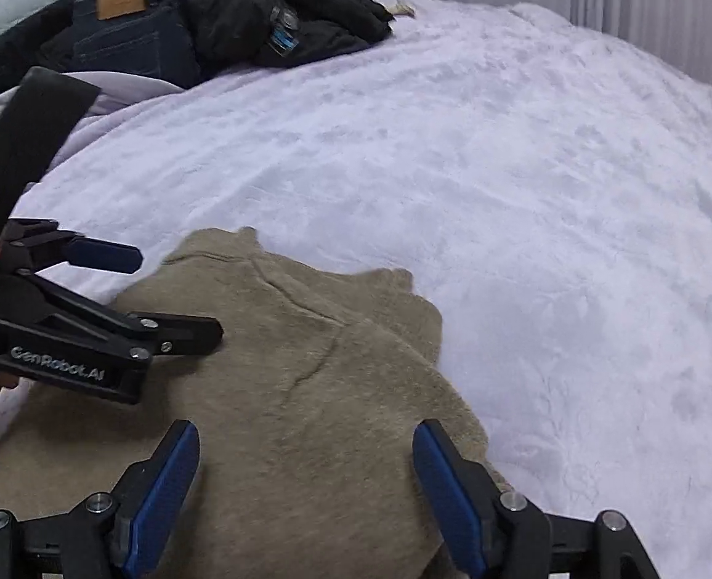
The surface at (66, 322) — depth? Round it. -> approx. 11 cm
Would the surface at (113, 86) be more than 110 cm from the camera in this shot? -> nope
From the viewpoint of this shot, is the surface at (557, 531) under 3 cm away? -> nope
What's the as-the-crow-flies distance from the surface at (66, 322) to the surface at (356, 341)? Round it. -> approx. 12 cm
